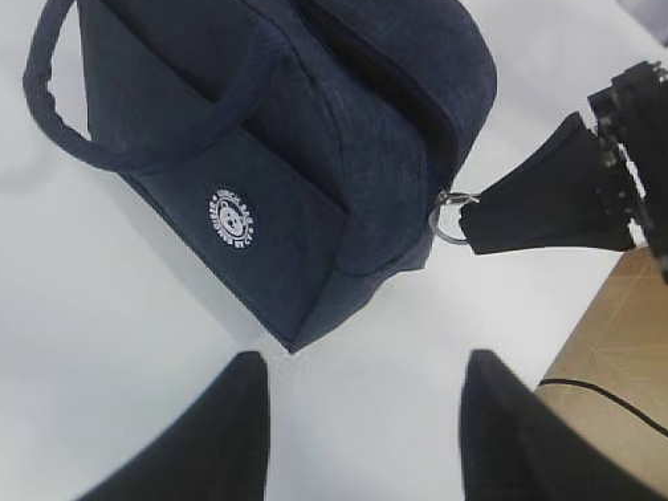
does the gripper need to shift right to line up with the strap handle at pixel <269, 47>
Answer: No.
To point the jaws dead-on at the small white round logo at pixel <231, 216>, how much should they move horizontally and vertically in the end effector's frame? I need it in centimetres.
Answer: 6.2 cm left, then 3.1 cm down.
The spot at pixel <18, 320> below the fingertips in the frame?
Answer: No.
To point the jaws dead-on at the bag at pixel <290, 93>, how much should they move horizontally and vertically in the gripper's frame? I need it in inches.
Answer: 1.0 in left, then 1.4 in up.
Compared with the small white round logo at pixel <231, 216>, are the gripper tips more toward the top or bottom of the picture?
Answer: Bottom.
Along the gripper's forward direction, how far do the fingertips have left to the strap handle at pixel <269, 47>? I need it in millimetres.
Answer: 140 mm.
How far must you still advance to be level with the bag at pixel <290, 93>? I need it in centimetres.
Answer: 14.0 cm.
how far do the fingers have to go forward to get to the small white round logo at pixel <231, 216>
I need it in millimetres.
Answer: 190 mm.
